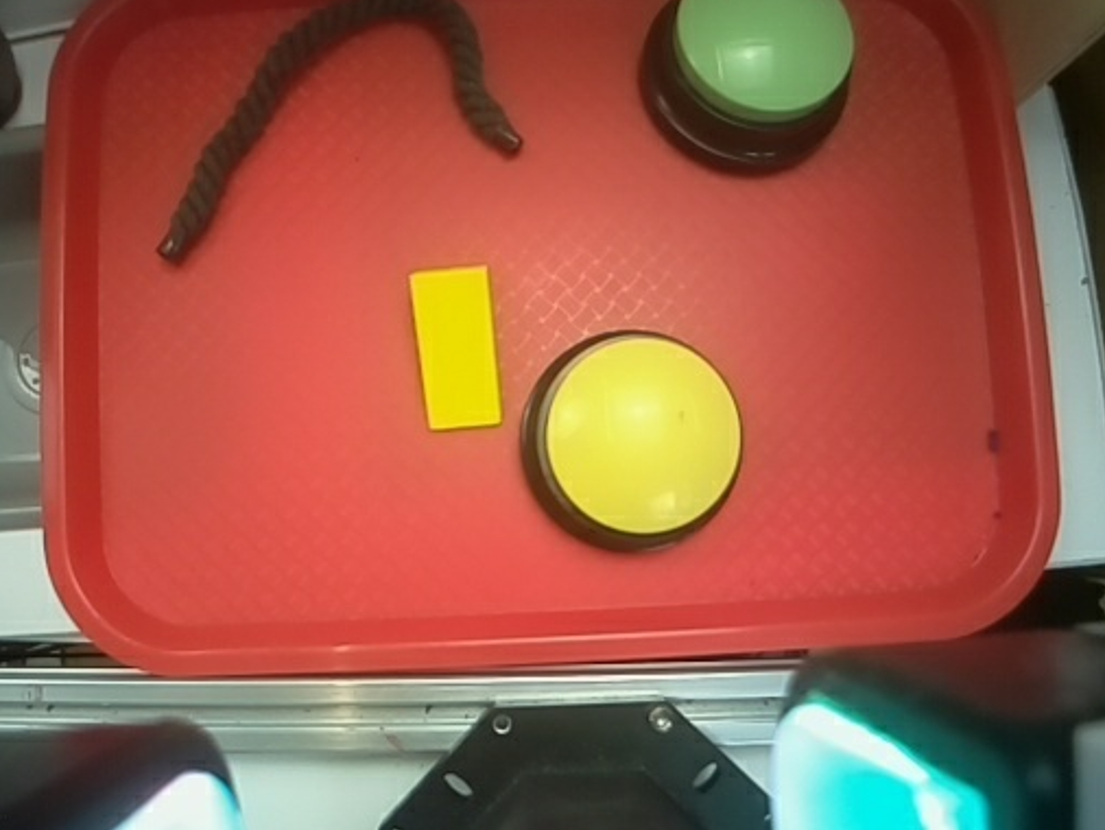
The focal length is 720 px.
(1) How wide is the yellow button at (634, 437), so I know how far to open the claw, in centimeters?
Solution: 7.4cm.
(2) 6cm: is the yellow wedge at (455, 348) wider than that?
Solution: No.
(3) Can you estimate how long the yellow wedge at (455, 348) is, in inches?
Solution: 2.5in.
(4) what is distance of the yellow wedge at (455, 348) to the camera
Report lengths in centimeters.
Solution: 28.2cm.
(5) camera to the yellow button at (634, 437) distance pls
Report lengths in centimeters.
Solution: 26.3cm.
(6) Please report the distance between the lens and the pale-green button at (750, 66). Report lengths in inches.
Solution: 10.4in.
